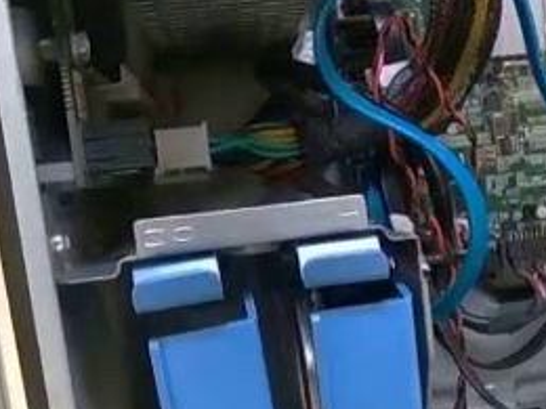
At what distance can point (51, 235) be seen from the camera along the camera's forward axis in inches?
5.76

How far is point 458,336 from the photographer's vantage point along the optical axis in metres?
0.305

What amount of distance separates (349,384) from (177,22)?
12.0cm

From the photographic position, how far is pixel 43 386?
143mm

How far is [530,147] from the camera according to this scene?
303 millimetres

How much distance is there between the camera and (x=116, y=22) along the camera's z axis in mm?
188

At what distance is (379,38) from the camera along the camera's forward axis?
0.844 feet

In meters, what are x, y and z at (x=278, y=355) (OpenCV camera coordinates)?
(0.001, 0.031, 0.167)

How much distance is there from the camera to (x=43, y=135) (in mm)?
155

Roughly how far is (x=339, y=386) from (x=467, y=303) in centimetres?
16.1

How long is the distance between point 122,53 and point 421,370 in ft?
0.309

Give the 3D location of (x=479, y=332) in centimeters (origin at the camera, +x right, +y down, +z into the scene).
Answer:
(7.8, 4.8, 30.7)

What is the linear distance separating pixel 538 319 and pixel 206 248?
19.3cm

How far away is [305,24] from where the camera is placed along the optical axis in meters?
0.254

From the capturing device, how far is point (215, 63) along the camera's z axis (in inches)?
11.38

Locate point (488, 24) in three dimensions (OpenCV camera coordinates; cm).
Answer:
(6.1, -5.1, 23.7)

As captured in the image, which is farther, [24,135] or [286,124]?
[286,124]
